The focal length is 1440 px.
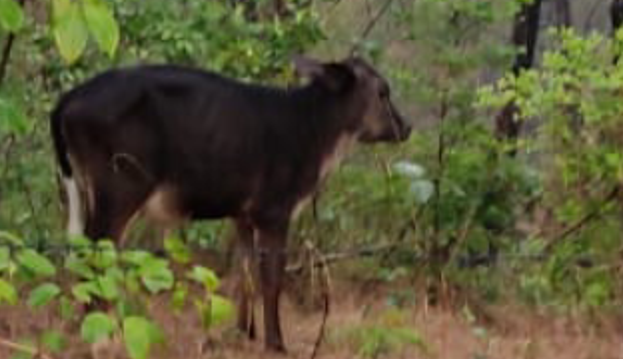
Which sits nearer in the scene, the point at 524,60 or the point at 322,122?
the point at 322,122

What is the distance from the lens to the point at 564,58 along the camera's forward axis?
24.1ft

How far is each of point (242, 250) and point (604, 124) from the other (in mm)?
1983

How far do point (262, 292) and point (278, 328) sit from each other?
30 centimetres

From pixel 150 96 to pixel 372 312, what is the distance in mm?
1787

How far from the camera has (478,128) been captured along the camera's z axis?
8.61 metres

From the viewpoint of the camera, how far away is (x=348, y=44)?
940 centimetres

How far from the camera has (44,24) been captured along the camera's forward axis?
7.77 meters

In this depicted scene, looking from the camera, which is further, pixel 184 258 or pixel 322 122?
pixel 322 122

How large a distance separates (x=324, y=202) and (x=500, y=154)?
1.10 m

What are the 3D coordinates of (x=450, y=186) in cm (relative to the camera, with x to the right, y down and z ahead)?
(78, 4, 830)

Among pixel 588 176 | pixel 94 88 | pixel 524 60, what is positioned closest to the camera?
pixel 94 88

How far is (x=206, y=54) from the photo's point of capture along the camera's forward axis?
27.1 ft

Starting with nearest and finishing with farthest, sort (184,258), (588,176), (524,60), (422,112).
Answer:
(184,258), (588,176), (422,112), (524,60)

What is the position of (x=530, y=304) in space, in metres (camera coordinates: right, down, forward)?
(1.24, 0.71, 8.33)

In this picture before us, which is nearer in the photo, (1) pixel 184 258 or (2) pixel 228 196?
(1) pixel 184 258

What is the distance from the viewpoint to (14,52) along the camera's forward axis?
24.7 feet

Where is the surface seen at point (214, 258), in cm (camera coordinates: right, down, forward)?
(-57, 46, 842)

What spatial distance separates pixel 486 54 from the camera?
8451 millimetres

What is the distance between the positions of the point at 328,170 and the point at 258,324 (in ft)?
2.82

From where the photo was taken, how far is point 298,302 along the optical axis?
314 inches

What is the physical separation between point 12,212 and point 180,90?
5.81ft

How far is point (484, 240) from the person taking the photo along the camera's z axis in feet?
28.1
